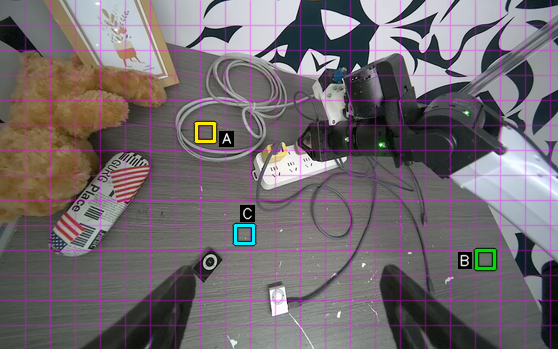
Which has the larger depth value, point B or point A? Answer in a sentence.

Of point B and point A, the one farther from the camera is point B.

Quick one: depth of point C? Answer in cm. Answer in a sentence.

The distance from the camera to point C is 37.1 cm.

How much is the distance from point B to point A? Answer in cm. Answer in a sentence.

The straight-line distance between point B and point A is 78.5 cm.

